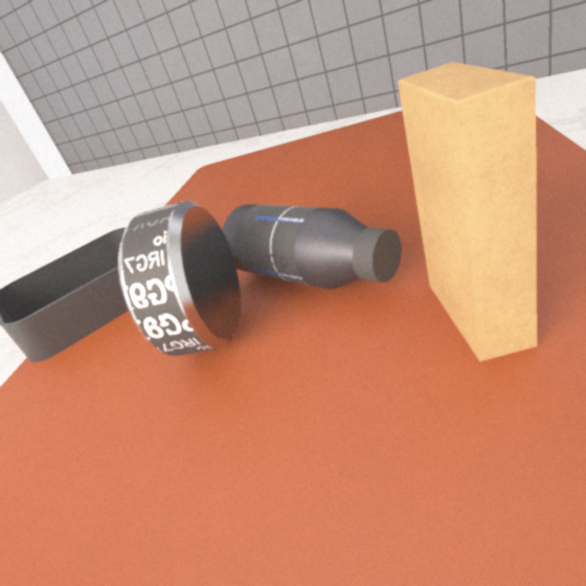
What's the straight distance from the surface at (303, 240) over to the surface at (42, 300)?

269 millimeters

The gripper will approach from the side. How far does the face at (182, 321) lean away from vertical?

0°

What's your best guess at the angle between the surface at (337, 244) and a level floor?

51°

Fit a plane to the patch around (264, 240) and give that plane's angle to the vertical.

35°

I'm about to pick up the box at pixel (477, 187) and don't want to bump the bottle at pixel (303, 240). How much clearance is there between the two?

17 millimeters

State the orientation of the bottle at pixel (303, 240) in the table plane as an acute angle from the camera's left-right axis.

41°

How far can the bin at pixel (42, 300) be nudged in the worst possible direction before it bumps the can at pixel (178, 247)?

59 millimeters

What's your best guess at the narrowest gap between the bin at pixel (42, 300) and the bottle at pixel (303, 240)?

68 millimeters

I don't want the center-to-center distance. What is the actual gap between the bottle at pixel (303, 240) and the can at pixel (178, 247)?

8 millimeters

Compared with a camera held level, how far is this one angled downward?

31°

